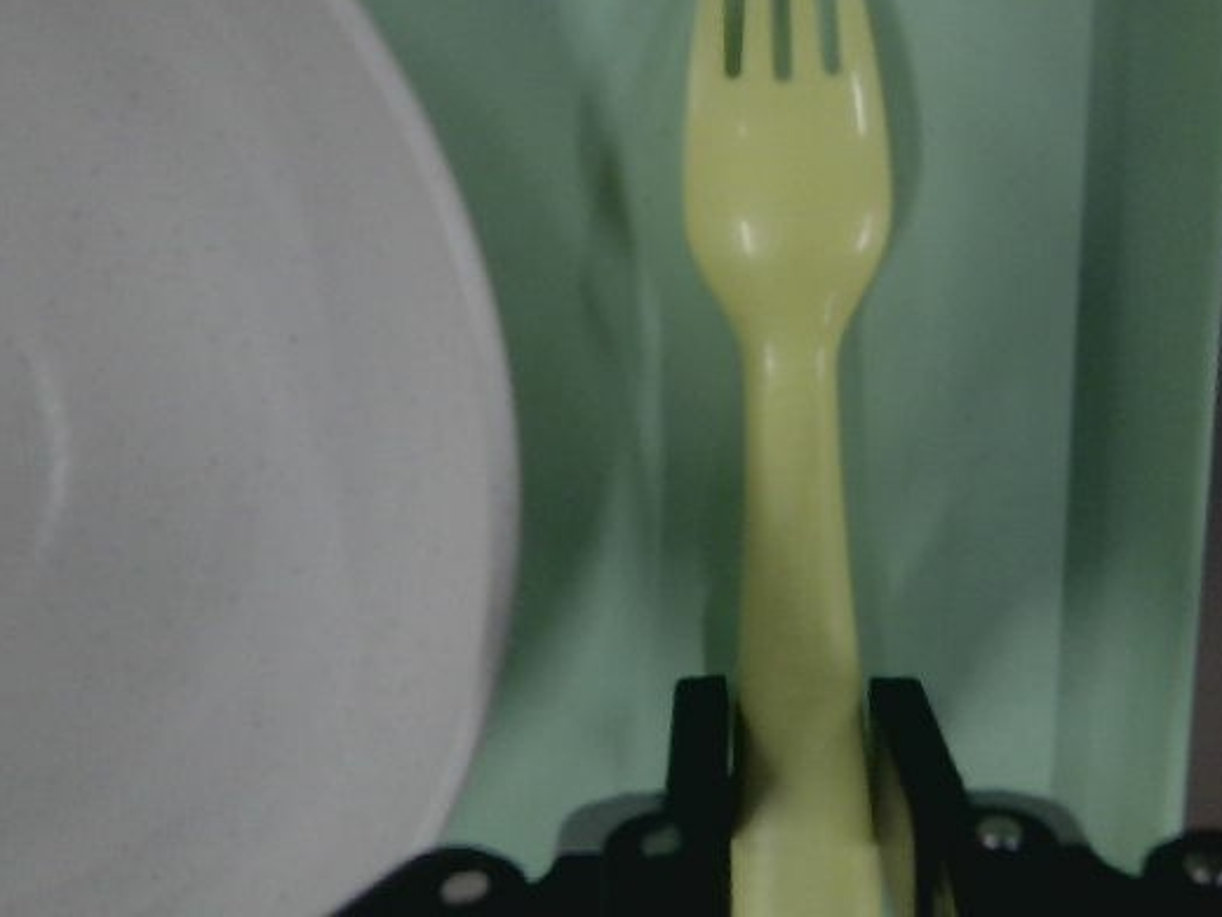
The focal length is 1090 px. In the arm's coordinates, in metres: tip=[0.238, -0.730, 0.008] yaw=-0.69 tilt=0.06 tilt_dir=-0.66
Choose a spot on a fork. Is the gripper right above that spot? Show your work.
Fork: at (788, 259)
Spot straight below the gripper: (798, 749)
Error right in the image ≈ -0.002 m
Error up in the image ≈ 0.073 m
Image right, in the arm's axes = (cos(yaw), sin(yaw)) = (cos(-0.69), sin(-0.69)) = (0.771, -0.637)
Image up, in the arm's axes = (-sin(yaw), cos(yaw)) = (0.637, 0.771)
Move = error right × image right + error up × image up = -0.002 × (0.771, -0.637) + 0.073 × (0.637, 0.771) = (0.045, 0.058) m
New position = tip + move = (0.238, -0.730) + (0.045, 0.058) = (0.283, -0.672) m
Distance to move = √(0.045² + 0.058²) = 0.073 m
Lined up (within 0.02 m)? 0.073 ≥ 0.02, so no
